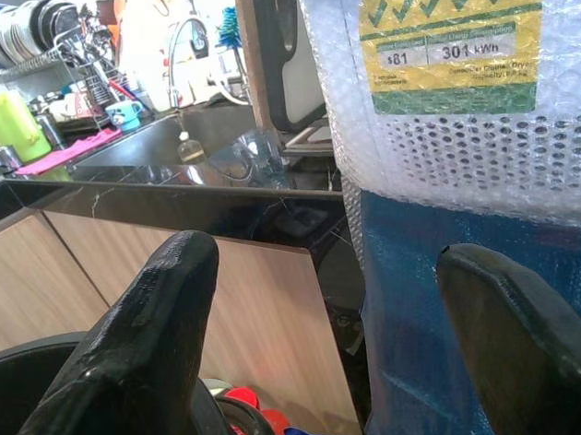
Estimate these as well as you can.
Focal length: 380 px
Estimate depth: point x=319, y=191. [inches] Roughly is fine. 18 inches.
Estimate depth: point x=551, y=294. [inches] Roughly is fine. 3 inches.
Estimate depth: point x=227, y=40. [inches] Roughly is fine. 35 inches.
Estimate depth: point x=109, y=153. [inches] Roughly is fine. 46 inches.
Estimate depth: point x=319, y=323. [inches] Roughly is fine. 23 inches.
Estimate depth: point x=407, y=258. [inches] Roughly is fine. 12 inches.
